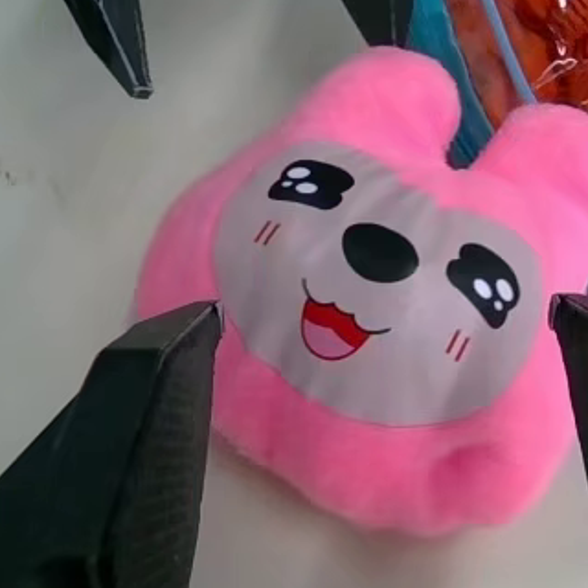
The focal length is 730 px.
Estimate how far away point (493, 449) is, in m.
0.127
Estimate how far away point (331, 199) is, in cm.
13.5
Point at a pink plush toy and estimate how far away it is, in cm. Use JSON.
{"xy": [383, 278], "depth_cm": 12.6}
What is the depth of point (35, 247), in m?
0.187
